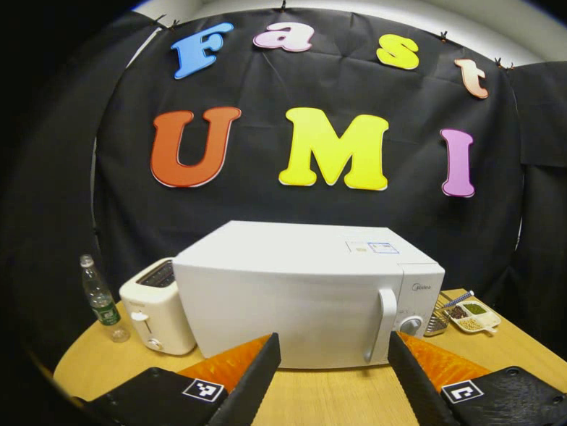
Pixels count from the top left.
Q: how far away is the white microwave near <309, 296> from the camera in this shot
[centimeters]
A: 27.6 centimeters.
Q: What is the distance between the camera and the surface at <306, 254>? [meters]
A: 0.317 meters.
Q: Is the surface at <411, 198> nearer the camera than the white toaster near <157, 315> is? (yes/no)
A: No.
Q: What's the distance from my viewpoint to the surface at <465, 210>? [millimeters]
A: 647 millimeters.
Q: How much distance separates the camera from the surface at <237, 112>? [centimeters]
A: 64.8 centimeters.
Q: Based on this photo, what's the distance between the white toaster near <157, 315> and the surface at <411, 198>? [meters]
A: 0.757 meters.
